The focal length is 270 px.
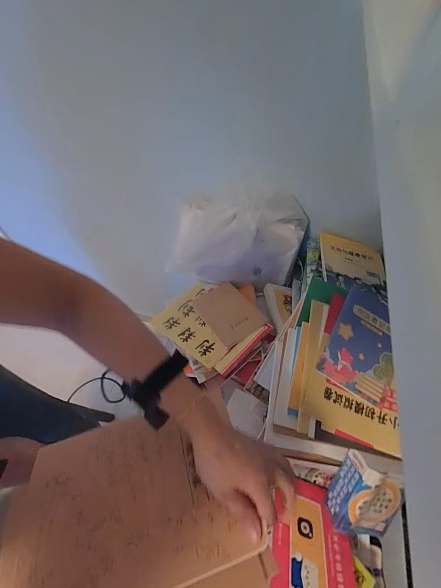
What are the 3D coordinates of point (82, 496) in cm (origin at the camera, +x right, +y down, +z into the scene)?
(-16.1, 23.6, 31.0)

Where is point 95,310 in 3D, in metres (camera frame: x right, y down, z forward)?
(-0.138, 0.018, 0.294)

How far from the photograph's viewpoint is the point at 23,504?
0.31 metres

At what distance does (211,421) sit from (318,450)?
12.90 inches

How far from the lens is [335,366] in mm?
502

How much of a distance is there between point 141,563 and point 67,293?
28.4cm

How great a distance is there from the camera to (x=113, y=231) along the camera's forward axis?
70.8cm

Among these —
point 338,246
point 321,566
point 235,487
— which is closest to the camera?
point 235,487

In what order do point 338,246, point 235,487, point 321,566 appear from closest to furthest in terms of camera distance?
point 235,487 → point 321,566 → point 338,246

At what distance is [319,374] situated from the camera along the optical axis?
0.50 meters

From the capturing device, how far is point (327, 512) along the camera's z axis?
49.2 centimetres

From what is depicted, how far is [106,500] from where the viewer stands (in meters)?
0.31

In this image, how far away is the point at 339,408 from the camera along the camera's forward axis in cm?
48.7

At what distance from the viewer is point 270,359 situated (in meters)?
0.56

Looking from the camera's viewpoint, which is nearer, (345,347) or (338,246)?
(345,347)

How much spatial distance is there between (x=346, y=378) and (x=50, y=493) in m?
0.48

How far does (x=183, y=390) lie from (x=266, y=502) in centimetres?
14.2

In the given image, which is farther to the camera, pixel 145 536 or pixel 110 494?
pixel 110 494

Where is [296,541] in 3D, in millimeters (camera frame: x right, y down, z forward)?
(127, 415, 445)

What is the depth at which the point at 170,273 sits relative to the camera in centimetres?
78.4

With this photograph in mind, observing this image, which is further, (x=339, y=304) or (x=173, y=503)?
(x=339, y=304)

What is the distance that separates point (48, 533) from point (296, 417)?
0.38 metres

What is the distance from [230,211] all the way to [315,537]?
2.258 feet
